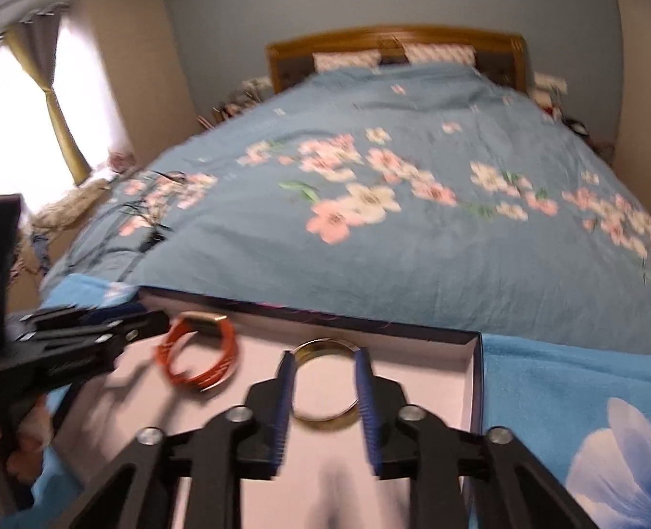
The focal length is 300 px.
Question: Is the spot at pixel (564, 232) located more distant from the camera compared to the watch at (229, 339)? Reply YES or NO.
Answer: YES

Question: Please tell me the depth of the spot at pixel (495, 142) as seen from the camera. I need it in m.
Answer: 0.718

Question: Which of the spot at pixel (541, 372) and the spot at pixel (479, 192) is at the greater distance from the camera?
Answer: spot at pixel (479, 192)

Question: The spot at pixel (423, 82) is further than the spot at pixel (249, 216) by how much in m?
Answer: 0.848

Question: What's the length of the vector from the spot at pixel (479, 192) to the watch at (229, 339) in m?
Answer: 0.520

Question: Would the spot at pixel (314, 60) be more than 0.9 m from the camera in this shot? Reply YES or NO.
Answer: YES

